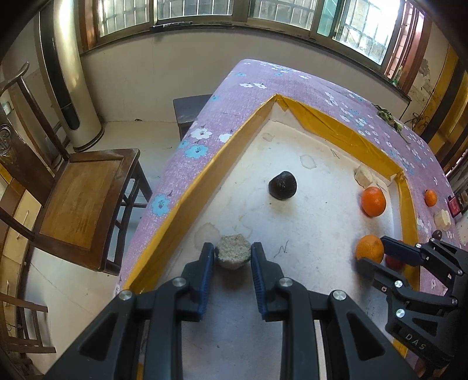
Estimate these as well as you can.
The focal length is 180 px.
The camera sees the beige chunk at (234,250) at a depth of 11.4 centimetres.
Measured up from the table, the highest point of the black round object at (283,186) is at 1.9 centimetres.
